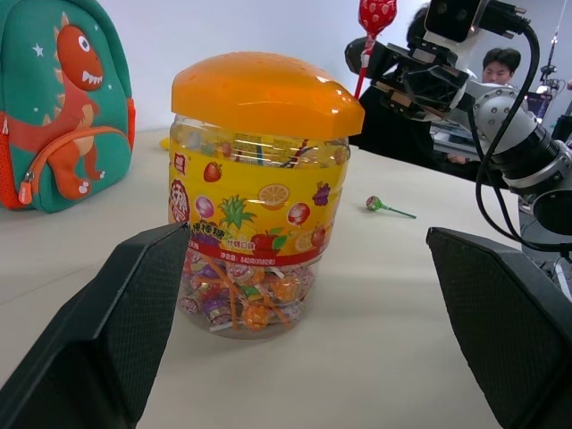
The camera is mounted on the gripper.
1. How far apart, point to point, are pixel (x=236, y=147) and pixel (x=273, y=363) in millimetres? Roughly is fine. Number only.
158
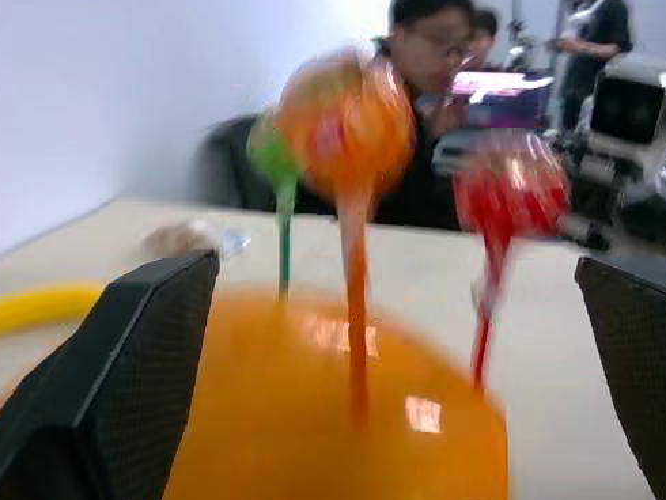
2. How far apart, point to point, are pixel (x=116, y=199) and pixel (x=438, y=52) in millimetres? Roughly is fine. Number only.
615
